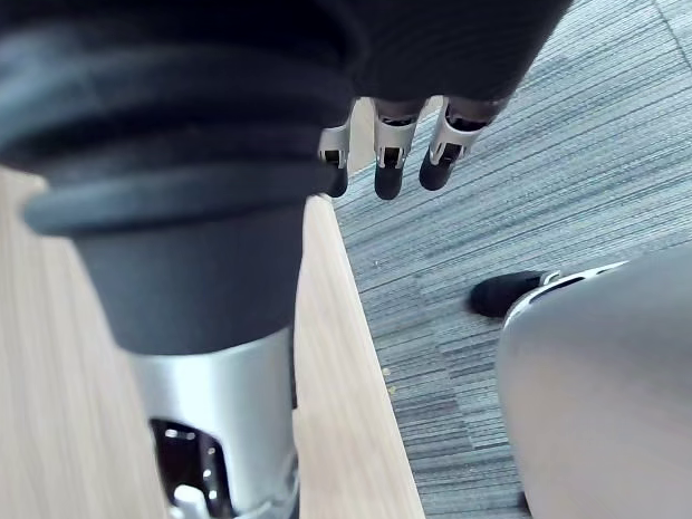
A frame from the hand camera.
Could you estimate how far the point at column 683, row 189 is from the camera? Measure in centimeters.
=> Depth: 49.7 centimeters.
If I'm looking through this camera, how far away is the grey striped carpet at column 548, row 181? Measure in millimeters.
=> I'd estimate 567 millimeters.
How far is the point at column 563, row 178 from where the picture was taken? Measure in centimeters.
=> It's 55.9 centimeters away.
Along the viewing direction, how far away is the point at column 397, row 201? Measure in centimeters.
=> Roughly 66.7 centimeters from the viewpoint.
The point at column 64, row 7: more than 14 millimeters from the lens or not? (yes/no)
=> Yes.
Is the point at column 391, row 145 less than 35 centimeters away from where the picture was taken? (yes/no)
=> Yes.
